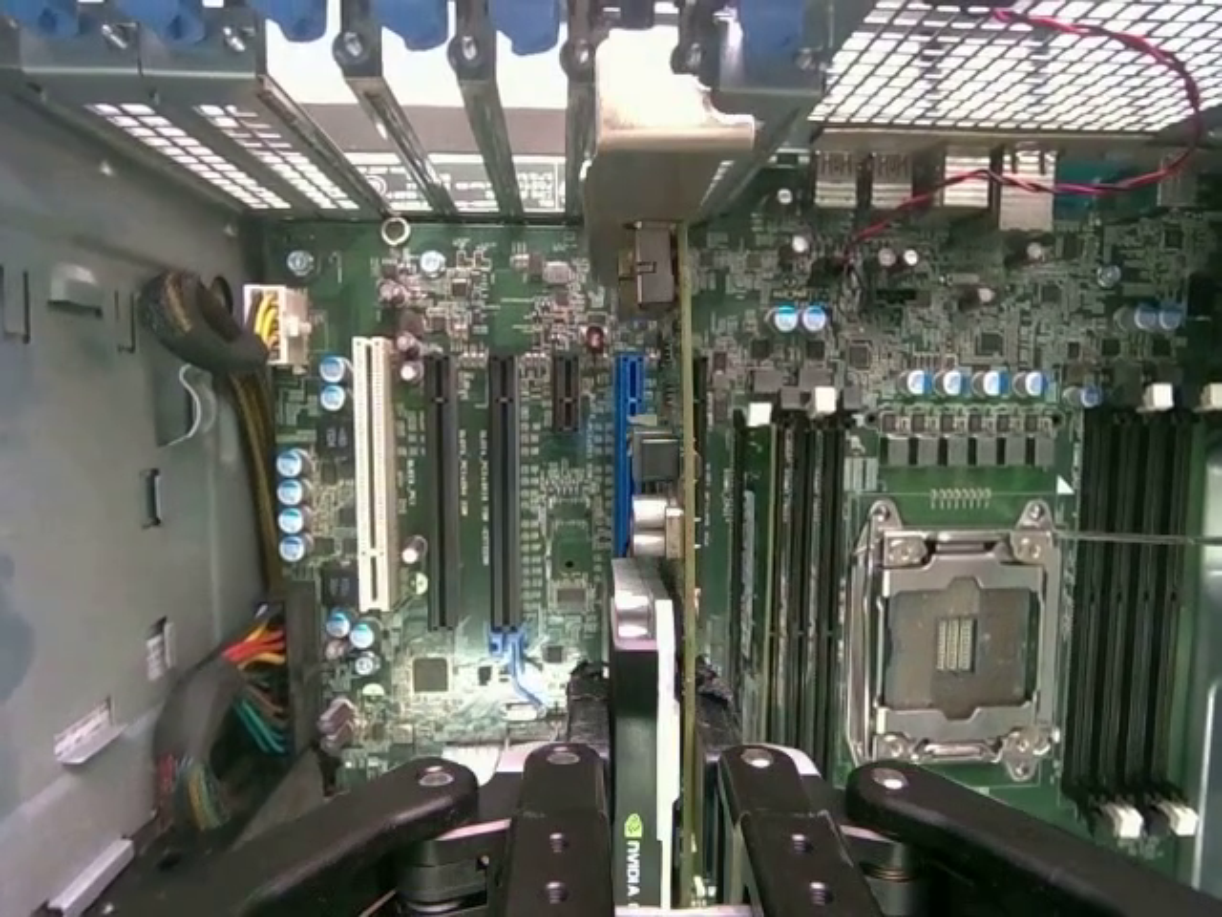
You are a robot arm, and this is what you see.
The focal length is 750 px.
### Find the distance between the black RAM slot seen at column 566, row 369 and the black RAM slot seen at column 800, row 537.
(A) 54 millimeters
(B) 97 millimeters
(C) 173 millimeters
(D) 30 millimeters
(B)

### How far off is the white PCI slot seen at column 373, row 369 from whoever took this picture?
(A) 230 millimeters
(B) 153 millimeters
(A)

